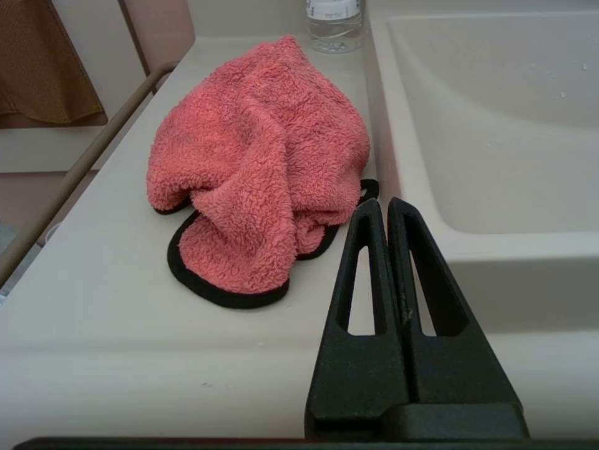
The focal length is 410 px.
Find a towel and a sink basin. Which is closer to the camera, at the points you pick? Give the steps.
Towel: at (260, 150), depth ≈ 21.2 cm
Sink basin: at (523, 100), depth ≈ 46.1 cm
Compare the depths: 21.2 < 46.1
Closer: towel
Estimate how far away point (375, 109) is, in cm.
33.3
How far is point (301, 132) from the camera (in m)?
0.238
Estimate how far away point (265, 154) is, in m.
0.211
